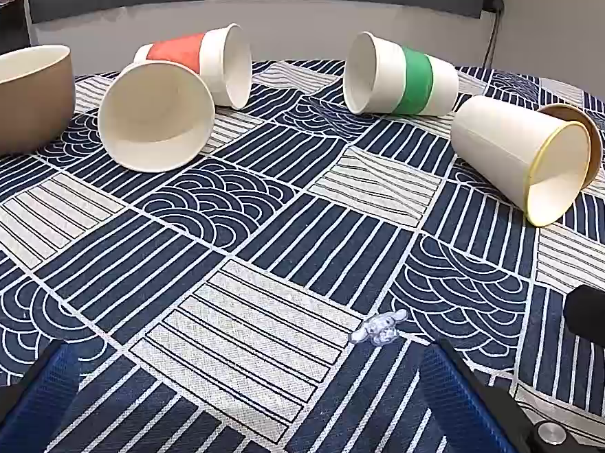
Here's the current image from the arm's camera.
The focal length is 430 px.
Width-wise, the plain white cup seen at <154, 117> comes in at 76 mm.
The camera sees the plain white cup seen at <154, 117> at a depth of 275 mm.
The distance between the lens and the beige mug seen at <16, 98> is 264 mm.
